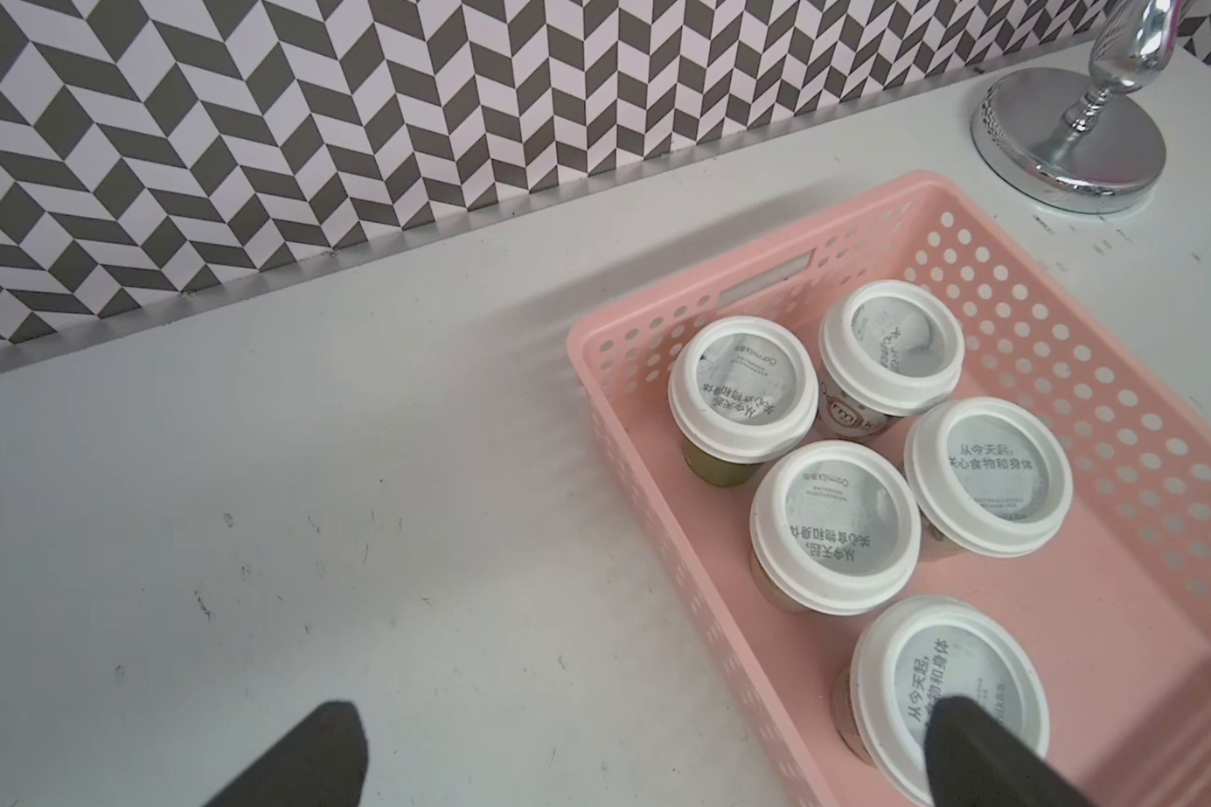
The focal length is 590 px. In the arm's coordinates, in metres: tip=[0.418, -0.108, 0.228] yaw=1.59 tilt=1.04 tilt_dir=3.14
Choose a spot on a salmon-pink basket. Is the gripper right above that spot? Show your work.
Salmon-pink basket: pixel (1209, 636)
Going straight down, the gripper lands at: (593, 754)
Gap right in the image ≈ 0.321 m
Gap up in the image ≈ 0.049 m
Image right, in the arm's axes = (cos(yaw), sin(yaw)) = (cos(1.59), sin(1.59)) = (-0.019, 1.000)
Image up, in the arm's axes = (-sin(yaw), cos(yaw)) = (-1.000, -0.019)
Move = gap right × image right + gap up × image up = 0.321 × (-0.019, 1.000) + 0.049 × (-1.000, -0.019) = (-0.055, 0.320) m
New position = tip + move = (0.418, -0.108) + (-0.055, 0.320) = (0.363, 0.212) m
Distance to move = √((-0.055)² + 0.320²) = 0.325 m
Lined up (within 0.02 m)? 0.325 ≥ 0.02, so no
